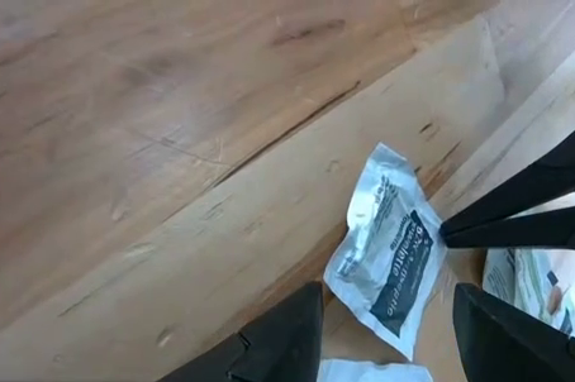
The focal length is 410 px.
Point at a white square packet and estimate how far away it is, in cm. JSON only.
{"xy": [386, 263], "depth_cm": 12.6}
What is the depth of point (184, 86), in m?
0.082
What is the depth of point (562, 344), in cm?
6.9
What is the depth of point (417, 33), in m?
0.129
